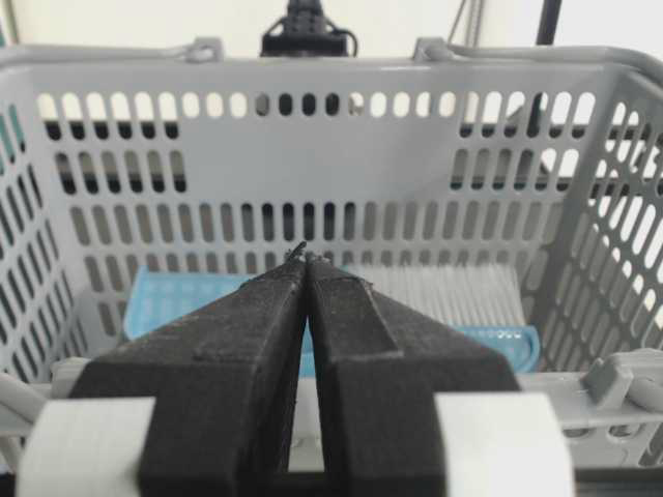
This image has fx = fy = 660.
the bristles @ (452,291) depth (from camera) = 48.6 centimetres
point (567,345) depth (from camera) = 50.8 centimetres
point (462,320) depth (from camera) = 46.0 centimetres
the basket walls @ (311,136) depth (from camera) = 44.5 centimetres
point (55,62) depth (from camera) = 40.4 centimetres
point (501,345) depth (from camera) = 43.1 centimetres
